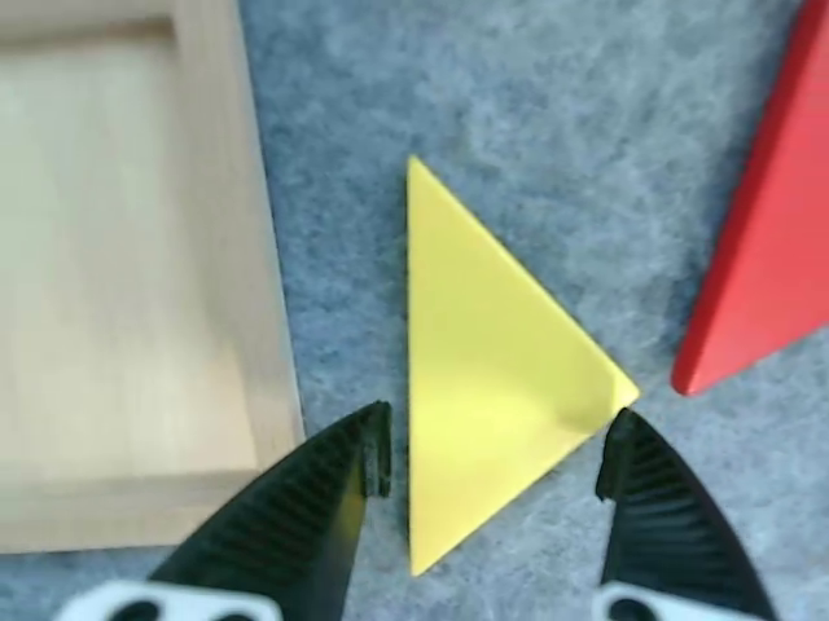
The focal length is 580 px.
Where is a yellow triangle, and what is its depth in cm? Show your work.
Position in the image: (511, 384)
Edges: (410, 366), (616, 364)
Apparent size = sqrt((616 - 410)^2 + (366 - 364)^2) = 206 px
True size ≈ 4.4 cm
Distance from the camera = focal length * true size / apparent size = 580 * 4.4 / 206 = 12.4 cm
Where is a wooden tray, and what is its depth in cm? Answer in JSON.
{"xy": [148, 384], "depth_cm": 13.6}
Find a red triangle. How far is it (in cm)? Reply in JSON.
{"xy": [764, 298], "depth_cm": 11.8}
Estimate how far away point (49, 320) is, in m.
0.13
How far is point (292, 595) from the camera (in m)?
0.08
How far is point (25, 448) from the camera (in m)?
0.14
